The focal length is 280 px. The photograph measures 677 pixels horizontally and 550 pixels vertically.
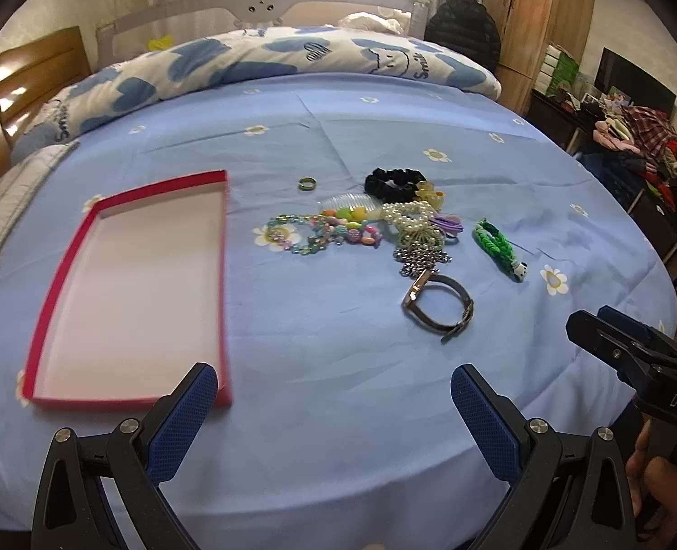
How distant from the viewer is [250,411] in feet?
0.551

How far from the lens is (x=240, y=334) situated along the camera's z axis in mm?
208

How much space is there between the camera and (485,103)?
85.6 cm

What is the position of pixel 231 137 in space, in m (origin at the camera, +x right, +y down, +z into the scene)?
(-0.193, -0.253, 0.441)

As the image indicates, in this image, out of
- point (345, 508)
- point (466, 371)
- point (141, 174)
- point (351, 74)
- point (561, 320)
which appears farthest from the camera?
point (351, 74)

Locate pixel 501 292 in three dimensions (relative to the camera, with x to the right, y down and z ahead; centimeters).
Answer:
(17.1, 1.6, 25.7)

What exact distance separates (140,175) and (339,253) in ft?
1.222

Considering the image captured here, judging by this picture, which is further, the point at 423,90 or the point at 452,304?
the point at 423,90

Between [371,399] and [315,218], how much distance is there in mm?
199

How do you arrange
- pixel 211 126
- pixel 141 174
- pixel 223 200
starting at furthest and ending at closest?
pixel 211 126 → pixel 141 174 → pixel 223 200

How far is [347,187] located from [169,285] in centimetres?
24.7

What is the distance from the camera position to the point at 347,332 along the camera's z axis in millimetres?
217

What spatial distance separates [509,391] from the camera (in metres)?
0.182

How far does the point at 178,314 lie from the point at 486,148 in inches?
25.79

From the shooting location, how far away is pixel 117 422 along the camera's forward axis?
5.51 inches

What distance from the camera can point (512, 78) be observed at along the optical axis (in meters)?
1.513

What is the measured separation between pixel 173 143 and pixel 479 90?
122.6cm

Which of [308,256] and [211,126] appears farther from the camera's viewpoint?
[211,126]

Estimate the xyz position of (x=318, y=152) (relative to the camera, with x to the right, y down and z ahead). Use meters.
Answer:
(-0.032, -0.195, 0.414)

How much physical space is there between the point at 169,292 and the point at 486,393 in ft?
0.843

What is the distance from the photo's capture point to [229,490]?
0.422 feet

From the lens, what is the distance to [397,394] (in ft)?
0.600

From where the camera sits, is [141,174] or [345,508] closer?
[345,508]
